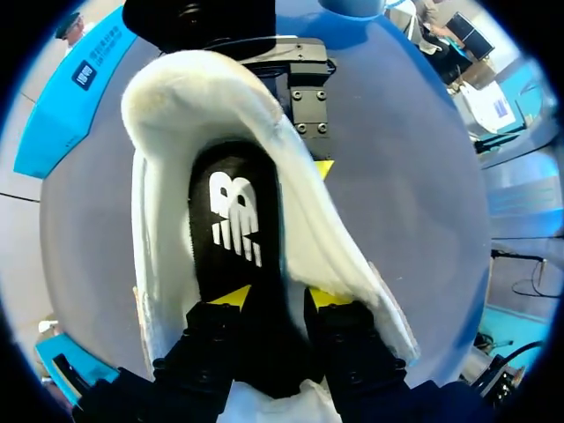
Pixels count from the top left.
**Has the black insole @ [233, 221] got more than 20 cm of space between it and the camera? True or false?**
False.

**Estimate depth: the spot at pixel [344, 105].**
Around 16.3 cm.

**the depth at the spot at pixel [135, 296]?**
Around 14.2 cm.

**What depth does the camera see the spot at pixel [437, 265] at?**
Around 15.0 cm.

